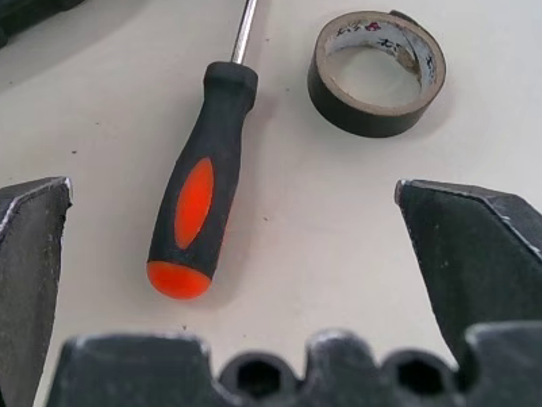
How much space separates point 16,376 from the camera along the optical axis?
0.220 ft

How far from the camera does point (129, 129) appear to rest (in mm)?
205

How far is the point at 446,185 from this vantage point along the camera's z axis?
3.77 inches

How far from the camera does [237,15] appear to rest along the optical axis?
0.747ft

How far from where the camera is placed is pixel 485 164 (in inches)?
8.33

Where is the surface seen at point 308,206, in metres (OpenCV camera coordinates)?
(0.014, 0.001, 0.201)

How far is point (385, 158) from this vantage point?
0.687ft

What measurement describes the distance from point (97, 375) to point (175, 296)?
12.7 cm

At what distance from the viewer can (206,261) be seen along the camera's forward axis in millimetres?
172

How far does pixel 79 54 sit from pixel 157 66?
0.112ft

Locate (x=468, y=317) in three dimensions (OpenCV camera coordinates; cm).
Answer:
(2.9, 1.7, 8.6)

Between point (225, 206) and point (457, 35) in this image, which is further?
point (457, 35)

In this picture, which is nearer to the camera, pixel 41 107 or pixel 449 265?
pixel 449 265

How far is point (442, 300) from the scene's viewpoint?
0.095 metres

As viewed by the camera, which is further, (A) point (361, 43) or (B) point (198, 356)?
(A) point (361, 43)

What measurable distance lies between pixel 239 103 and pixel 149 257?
6.6 centimetres

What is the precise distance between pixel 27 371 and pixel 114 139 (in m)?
0.143

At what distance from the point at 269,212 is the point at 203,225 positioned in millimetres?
33

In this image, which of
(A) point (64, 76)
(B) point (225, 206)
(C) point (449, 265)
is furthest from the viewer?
(A) point (64, 76)

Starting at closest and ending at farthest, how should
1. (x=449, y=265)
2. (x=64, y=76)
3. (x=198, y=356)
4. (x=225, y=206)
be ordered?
1. (x=198, y=356)
2. (x=449, y=265)
3. (x=225, y=206)
4. (x=64, y=76)

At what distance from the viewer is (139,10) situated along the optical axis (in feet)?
0.738

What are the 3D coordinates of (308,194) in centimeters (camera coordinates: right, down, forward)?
(1.4, -0.4, 20.2)

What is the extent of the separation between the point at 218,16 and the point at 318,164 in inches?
3.11
